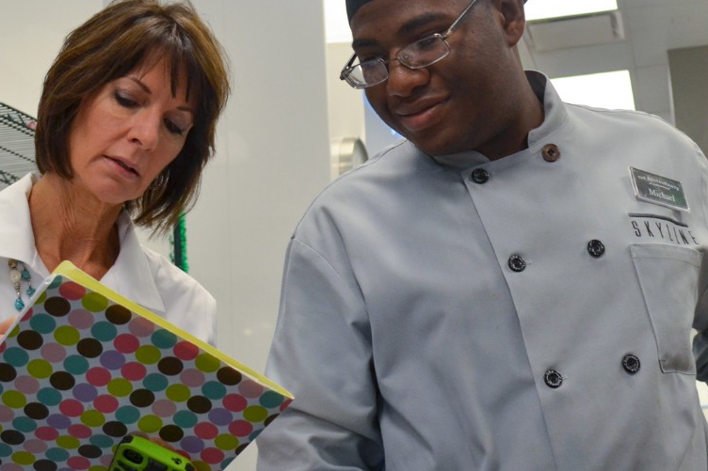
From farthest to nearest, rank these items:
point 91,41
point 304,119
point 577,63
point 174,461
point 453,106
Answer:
point 577,63 → point 304,119 → point 91,41 → point 453,106 → point 174,461

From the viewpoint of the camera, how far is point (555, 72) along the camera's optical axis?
6.29m

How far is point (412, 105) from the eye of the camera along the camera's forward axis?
1.20 metres

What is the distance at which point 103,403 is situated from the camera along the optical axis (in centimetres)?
96

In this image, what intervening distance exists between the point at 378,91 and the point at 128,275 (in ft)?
1.78

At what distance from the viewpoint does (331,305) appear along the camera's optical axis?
3.80ft

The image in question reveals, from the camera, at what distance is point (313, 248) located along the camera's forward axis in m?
1.19

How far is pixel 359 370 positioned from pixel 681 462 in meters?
0.34

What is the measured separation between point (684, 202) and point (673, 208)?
0.03m

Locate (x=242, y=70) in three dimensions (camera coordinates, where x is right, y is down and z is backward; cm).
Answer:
(-41, -61, -391)

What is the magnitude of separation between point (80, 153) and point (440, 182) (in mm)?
584

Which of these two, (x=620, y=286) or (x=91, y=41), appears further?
(x=91, y=41)

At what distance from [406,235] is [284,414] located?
24 cm

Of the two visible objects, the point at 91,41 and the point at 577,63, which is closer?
the point at 91,41

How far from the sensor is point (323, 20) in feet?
12.6

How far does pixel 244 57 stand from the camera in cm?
392

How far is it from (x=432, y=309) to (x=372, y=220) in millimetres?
139

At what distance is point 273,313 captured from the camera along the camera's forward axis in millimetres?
3749

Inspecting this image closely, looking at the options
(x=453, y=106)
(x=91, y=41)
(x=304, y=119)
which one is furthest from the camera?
(x=304, y=119)

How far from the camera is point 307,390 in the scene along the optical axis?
1.12 meters

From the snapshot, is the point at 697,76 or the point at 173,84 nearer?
the point at 173,84

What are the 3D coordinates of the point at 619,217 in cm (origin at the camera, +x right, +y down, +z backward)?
(29, -2, -119)

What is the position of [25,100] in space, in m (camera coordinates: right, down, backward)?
(-1.05, -0.44, -3.42)
